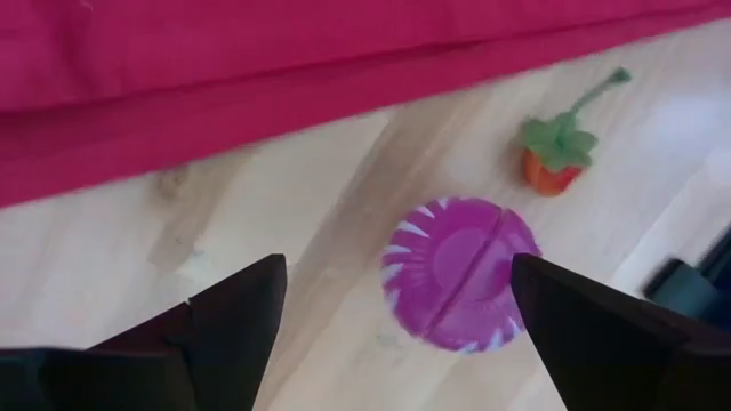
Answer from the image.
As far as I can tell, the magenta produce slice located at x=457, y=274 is 116 mm from the camera.
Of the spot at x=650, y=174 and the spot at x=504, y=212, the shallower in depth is the spot at x=504, y=212.
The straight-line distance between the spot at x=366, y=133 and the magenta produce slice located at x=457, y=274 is 59 mm.
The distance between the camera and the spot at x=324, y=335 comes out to 155 mm.
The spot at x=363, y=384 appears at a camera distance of 168 mm.
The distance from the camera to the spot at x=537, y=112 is 148 mm.
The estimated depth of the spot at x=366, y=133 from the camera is 134 mm.
